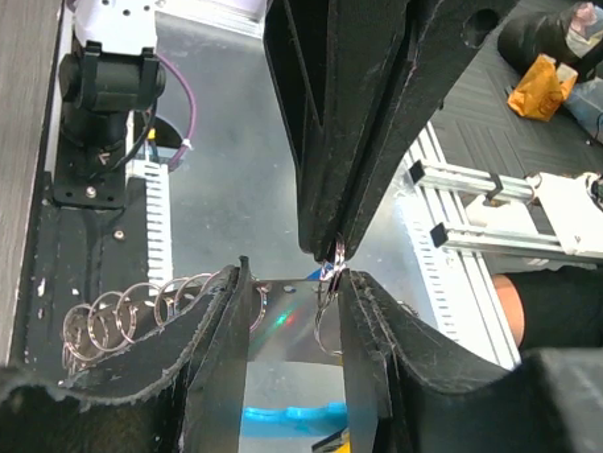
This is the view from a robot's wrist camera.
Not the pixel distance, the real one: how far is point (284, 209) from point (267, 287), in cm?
around 48.7 centimeters
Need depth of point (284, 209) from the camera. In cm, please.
around 65.0 centimeters
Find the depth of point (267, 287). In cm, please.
around 16.5 centimeters
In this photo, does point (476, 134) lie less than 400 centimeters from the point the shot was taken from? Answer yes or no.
yes
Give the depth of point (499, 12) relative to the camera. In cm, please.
around 11.6 centimeters
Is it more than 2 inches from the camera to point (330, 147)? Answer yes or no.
yes
